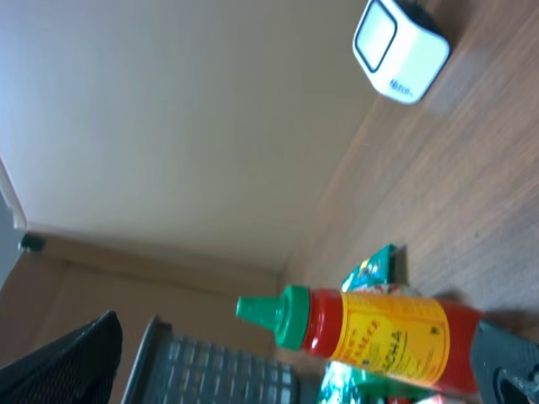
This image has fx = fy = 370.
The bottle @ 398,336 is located 6 inches from the end effector's fingertips.
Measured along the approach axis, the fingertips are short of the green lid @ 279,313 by 4 inches.
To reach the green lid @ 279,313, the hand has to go left.
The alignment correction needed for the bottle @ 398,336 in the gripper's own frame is 2 inches right and 4 inches down.
